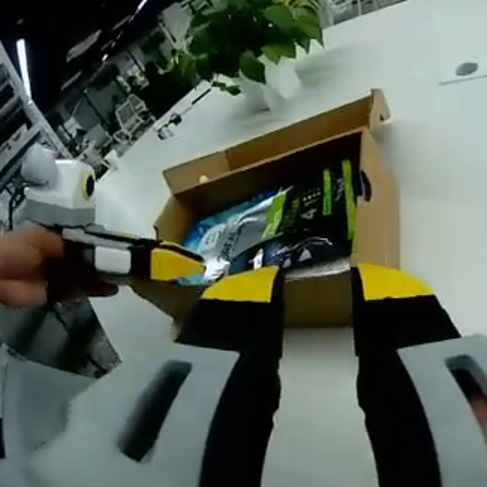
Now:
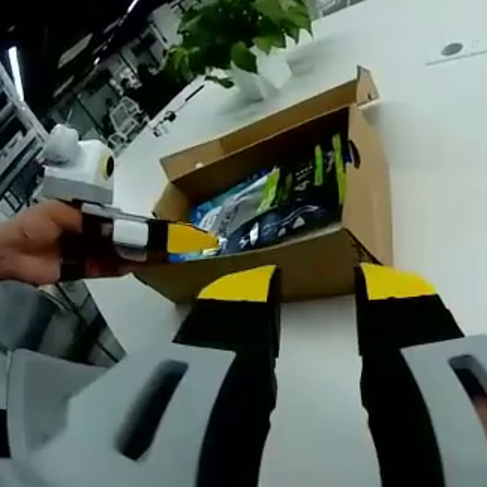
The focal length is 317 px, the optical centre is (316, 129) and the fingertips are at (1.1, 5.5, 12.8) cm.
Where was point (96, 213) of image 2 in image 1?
[78, 239]
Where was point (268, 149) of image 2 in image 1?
[275, 168]
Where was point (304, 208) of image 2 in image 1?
[311, 240]
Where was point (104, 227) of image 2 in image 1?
[86, 253]
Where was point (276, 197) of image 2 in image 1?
[282, 222]
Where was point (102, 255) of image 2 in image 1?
[88, 279]
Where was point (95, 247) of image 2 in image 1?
[79, 273]
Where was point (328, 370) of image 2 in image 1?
[329, 395]
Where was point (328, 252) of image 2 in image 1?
[335, 288]
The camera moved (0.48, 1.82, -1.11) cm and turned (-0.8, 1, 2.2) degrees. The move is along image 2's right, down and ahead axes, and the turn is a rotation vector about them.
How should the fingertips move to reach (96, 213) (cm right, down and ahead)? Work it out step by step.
In image 1: (78, 239)
Lens distortion: too large to triangulate
Depth ≈ 23.3 cm
Right of the camera ≈ -20.3 cm
Down from the camera ≈ 7.8 cm
From the fingertips = (right, down, depth) − fingertips = (-20.3, 7.8, 23.3) − (1.1, 5.5, 12.8) = (-21.4, 2.3, 10.5) cm
Is that point where the fingertips would close? no
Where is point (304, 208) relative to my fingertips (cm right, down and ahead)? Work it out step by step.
In image 1: (311, 240)
Lens distortion: too large to triangulate
Depth ≈ 24.7 cm
Right of the camera ≈ -1.0 cm
Down from the camera ≈ 6.4 cm
From the fingertips = (right, down, depth) − fingertips = (-1.0, 6.4, 24.7) − (1.1, 5.5, 12.8) = (-2.1, 0.9, 11.9) cm
Is that point where the fingertips would close? no
